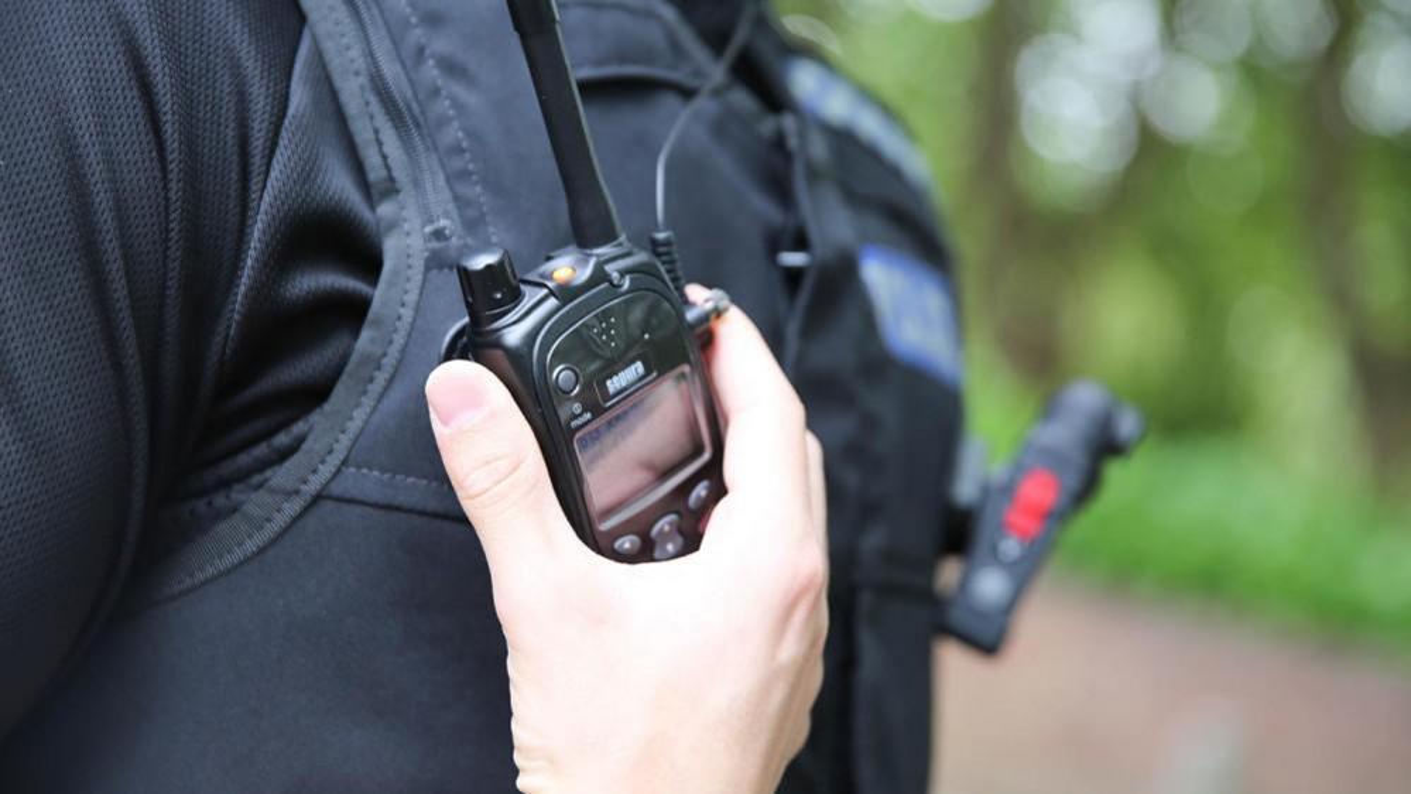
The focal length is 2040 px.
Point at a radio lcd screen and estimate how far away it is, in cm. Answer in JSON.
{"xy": [640, 444], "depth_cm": 55.4}
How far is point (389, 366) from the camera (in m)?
0.525
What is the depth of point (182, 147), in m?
0.499
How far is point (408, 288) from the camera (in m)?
0.530
